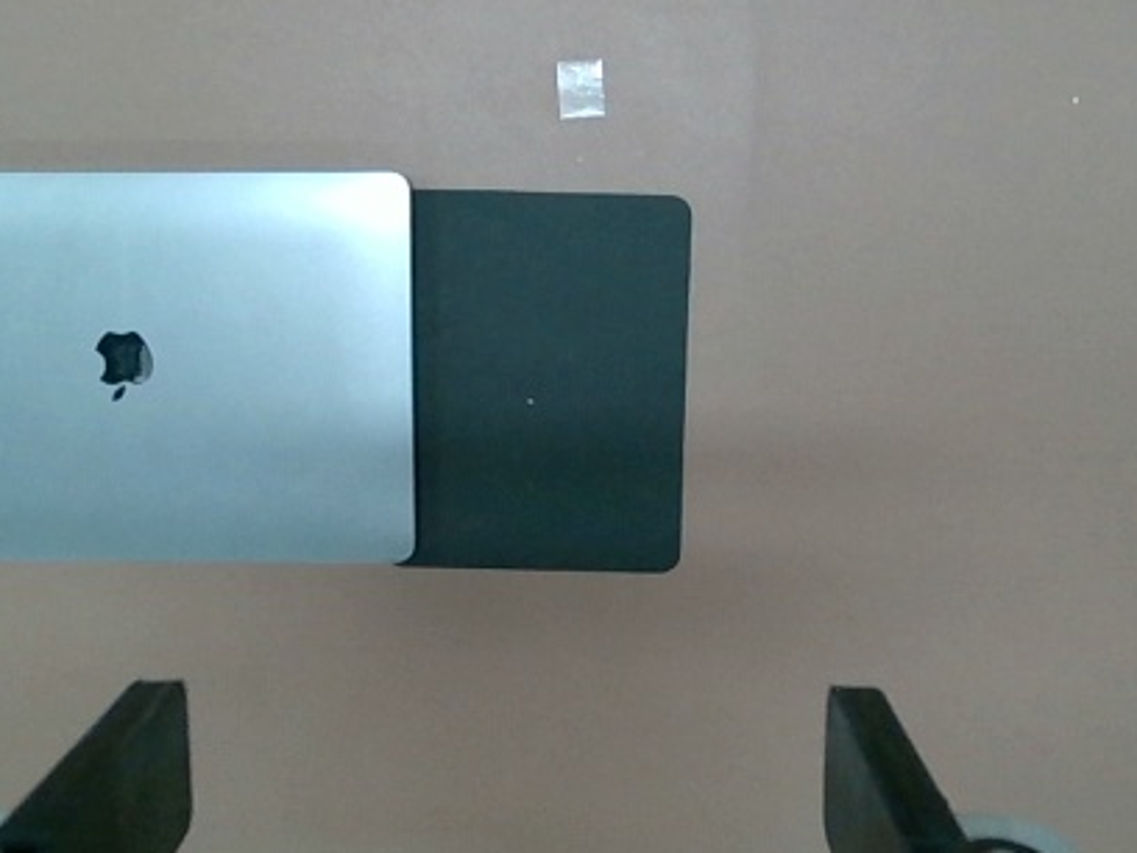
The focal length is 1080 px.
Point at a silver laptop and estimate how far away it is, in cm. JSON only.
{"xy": [112, 366], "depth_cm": 57.6}
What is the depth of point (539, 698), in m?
0.60
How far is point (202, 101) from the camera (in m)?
0.57
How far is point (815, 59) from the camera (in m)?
0.57
